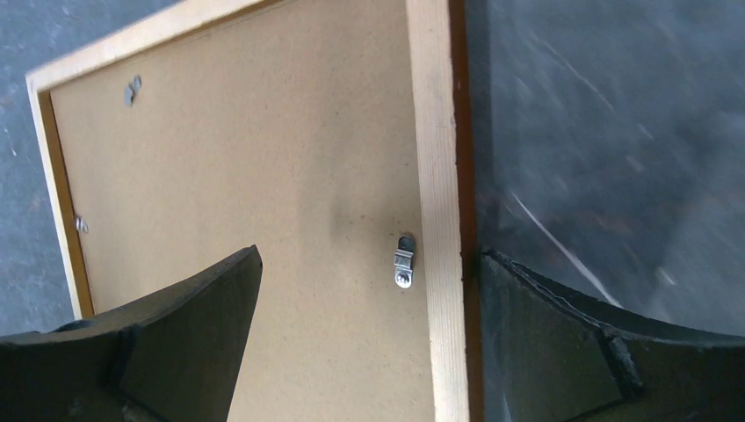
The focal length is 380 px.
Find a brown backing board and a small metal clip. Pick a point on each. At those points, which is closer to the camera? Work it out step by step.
Brown backing board: pixel (190, 19), depth ≈ 20.6 cm
Small metal clip: pixel (404, 251), depth ≈ 16.4 cm
Depths: 16.4 < 20.6
Closer to the camera: small metal clip
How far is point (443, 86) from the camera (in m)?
0.140
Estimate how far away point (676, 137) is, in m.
0.117
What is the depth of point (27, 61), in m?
0.328
